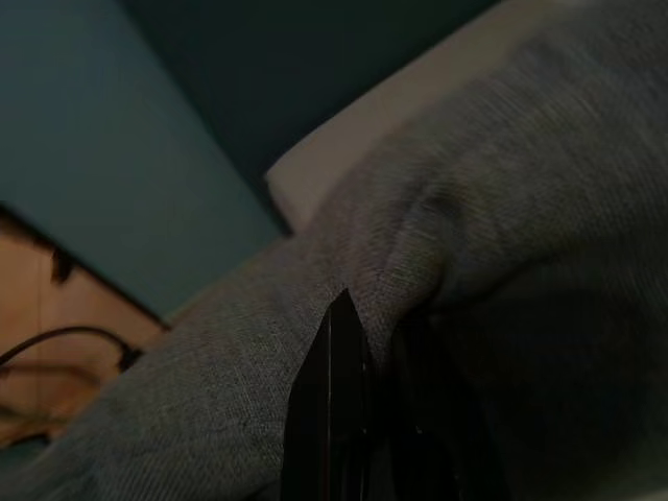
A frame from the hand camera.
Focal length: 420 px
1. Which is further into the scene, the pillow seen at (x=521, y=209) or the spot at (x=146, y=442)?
the spot at (x=146, y=442)
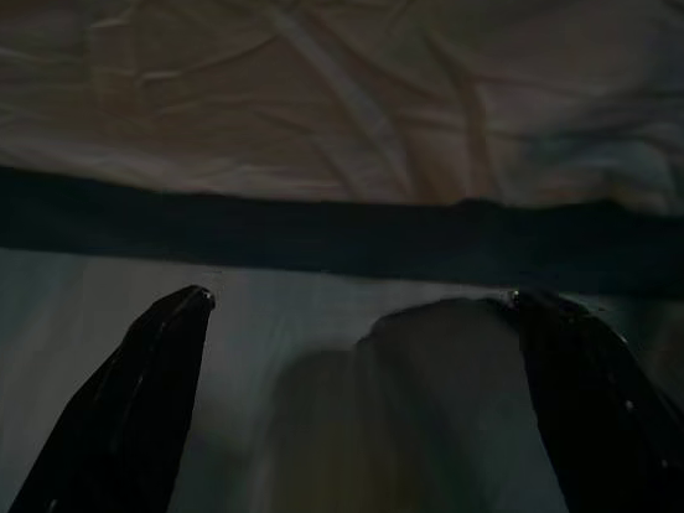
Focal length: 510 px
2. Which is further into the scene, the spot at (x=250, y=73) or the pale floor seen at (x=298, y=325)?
the pale floor seen at (x=298, y=325)
